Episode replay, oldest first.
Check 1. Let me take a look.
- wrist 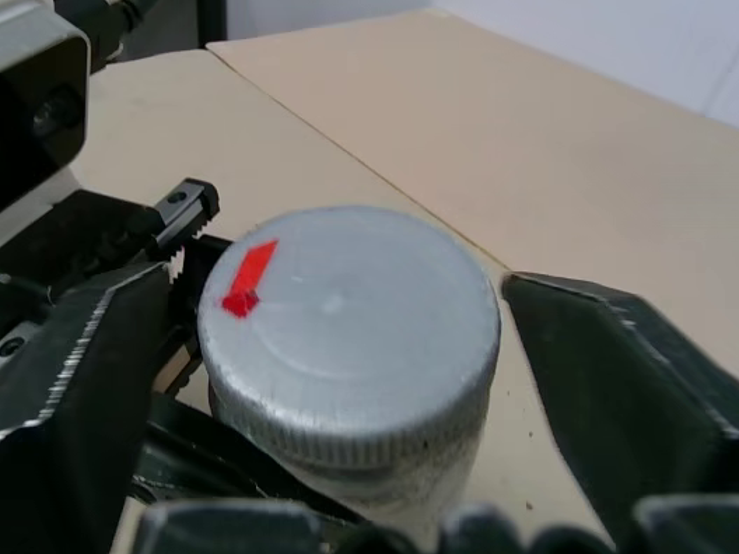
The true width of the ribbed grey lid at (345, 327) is 4.9 cm.
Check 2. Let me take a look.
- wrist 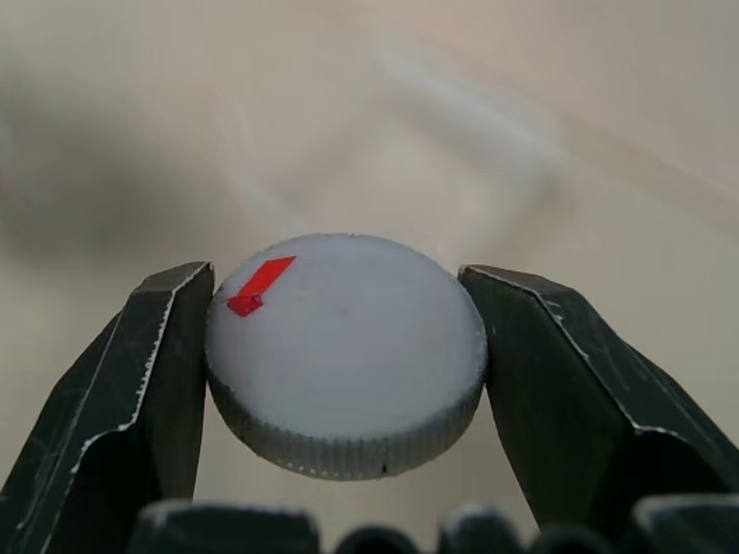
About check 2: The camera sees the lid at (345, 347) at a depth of 8.3 cm.
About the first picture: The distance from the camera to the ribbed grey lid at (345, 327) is 8.3 cm.
